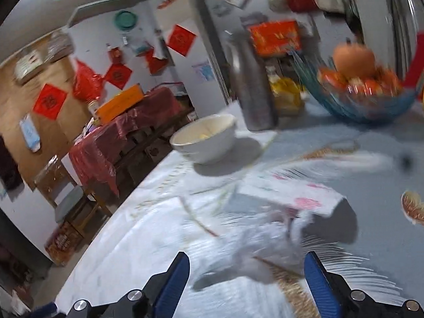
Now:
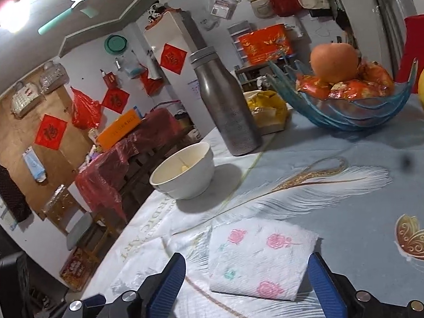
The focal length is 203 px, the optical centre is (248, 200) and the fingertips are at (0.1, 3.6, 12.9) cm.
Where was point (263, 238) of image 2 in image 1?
[289, 198]
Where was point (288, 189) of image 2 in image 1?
[309, 160]
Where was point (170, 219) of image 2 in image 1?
[187, 181]
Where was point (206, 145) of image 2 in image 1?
[230, 117]
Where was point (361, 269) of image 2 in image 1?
[375, 229]
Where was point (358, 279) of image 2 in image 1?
[373, 235]
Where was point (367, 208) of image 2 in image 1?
[377, 182]
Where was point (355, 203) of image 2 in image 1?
[367, 178]
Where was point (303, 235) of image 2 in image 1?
[326, 198]
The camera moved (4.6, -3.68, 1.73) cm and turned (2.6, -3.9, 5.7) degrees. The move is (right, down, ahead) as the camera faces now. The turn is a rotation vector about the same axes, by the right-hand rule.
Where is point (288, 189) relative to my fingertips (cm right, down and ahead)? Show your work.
Same point in image 1: (309, 160)
Lens distortion: too large to triangulate
Depth ≈ 24.8 cm
Right of the camera ≈ 4.9 cm
Down from the camera ≈ -1.5 cm
From the fingertips = (right, down, depth) - fingertips = (4.9, -1.5, 24.8) - (0.1, 3.6, 12.9) = (4.8, -5.1, 11.9) cm
Between the fingers? no
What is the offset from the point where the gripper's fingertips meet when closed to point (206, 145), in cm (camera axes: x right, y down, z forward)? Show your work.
Same point in image 1: (230, 117)
Lens distortion: small
Without the rotation = (230, 117) rotated by (-2.6, 3.9, -5.7) degrees = (237, 129)
Disparity in x = 237 - 206 = 31 px
Pixels from centre = 237 - 248 = -11 px
Depth = (focal length × move right - pixels from centre × move ahead) / disparity = (203 × 4.6 - (-11) × 1.73) / 31 = (933.8 - (-19.03)) / 31 = 952.83 / 31 = 30.7 cm
Right of the camera ≈ -6.6 cm
Down from the camera ≈ -8.7 cm
From the fingertips = (right, down, depth) - fingertips = (-6.6, -8.7, 30.7) - (0.1, 3.6, 12.9) = (-6.7, -12.3, 17.8) cm
Between the fingers? no
